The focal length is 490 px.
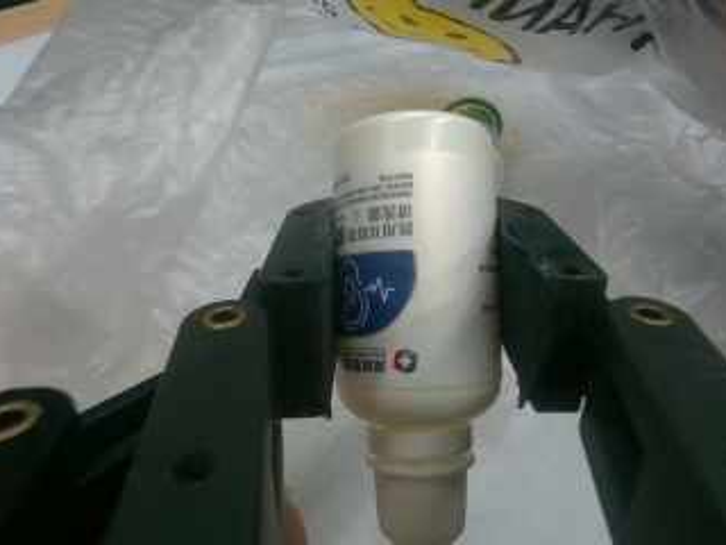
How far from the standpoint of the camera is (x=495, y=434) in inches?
7.75

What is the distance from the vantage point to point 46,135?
295 millimetres

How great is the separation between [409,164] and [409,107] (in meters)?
0.28

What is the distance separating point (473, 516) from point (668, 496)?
14.9 centimetres

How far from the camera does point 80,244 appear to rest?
0.25 m

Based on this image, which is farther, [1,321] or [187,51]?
[187,51]

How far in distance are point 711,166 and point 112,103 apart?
1.187ft

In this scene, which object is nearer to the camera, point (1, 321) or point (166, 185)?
point (1, 321)

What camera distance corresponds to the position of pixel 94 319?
0.22 m

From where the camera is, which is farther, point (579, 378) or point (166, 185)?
point (166, 185)

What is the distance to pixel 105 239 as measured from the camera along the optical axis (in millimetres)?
248

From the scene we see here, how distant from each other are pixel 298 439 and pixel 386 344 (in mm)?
131

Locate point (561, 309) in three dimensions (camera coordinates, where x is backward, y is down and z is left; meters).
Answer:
(-0.062, 0.005, -0.026)

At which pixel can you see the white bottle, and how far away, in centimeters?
(418,273), 7.5 centimeters

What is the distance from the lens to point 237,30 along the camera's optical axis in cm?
38.9

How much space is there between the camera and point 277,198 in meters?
0.27

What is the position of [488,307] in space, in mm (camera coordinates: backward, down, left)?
(-79, 6, -21)

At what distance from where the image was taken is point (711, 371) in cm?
5.2
